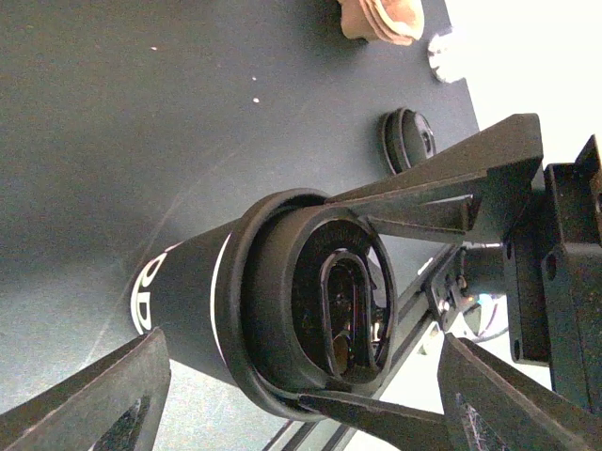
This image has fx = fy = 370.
**How far does the camera sit from the round black lid at pixel <320, 301>? I need it in cm.**
About 12.3 cm.

**How far does the camera sit from the surface at <78, 252>? I need it in cm.**
About 18.3 cm.

**How far does the camera sit from the dark cup at pixel <183, 292>? I need it in cm.**
About 13.9 cm.

**How far does the camera sit from the surface at <230, 295>? I need it in cm.**
About 11.2 cm.

**How far does the camera sit from the surface at <68, 235>? I need it in cm.**
About 18.0 cm.

**How far does the camera sit from the surface at <24, 44>? I need it in cm.**
About 17.8 cm.

**Next, the distance between the surface at <68, 235> and the dark cup at pixel <183, 292>. I need it in cm.**
About 8.5 cm.

**Looking at this photo, what's the depth of the surface at <275, 101>? I need it in cm.**
About 29.5 cm.

